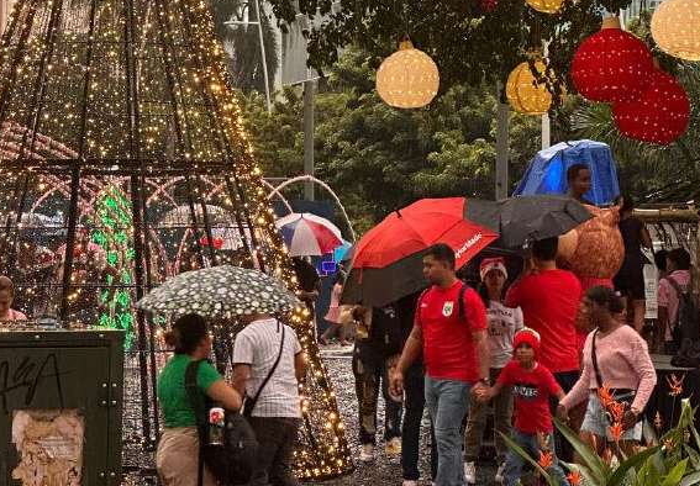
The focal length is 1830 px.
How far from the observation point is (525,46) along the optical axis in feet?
55.7

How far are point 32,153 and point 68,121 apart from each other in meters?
0.39

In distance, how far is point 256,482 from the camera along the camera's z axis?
11.2 meters

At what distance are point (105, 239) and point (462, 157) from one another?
3286cm

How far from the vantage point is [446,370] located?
12.2m

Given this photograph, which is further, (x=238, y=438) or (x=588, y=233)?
(x=588, y=233)

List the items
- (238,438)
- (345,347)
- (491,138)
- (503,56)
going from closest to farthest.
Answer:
(238,438), (503,56), (345,347), (491,138)

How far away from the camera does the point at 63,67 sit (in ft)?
46.5

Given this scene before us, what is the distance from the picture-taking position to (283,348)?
446 inches

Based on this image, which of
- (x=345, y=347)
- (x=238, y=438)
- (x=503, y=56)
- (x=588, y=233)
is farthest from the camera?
(x=345, y=347)

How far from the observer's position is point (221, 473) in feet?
32.3

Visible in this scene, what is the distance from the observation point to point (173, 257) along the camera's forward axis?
16.9 m

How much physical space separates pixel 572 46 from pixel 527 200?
8.80 feet

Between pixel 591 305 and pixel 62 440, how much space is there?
12.5 feet

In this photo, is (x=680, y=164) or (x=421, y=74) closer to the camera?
(x=421, y=74)

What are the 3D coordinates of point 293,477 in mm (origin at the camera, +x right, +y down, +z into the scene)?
(-359, 1485, 11597)

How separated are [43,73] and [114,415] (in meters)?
6.04

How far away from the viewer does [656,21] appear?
11.8 metres

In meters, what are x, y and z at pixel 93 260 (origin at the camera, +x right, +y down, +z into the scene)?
(-2.22, 0.15, 15.84)

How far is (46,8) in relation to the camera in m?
14.2

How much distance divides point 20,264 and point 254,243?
1.92m

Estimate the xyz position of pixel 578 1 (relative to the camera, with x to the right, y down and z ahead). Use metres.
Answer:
(2.04, -2.15, 16.32)

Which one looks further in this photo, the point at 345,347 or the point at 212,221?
the point at 345,347
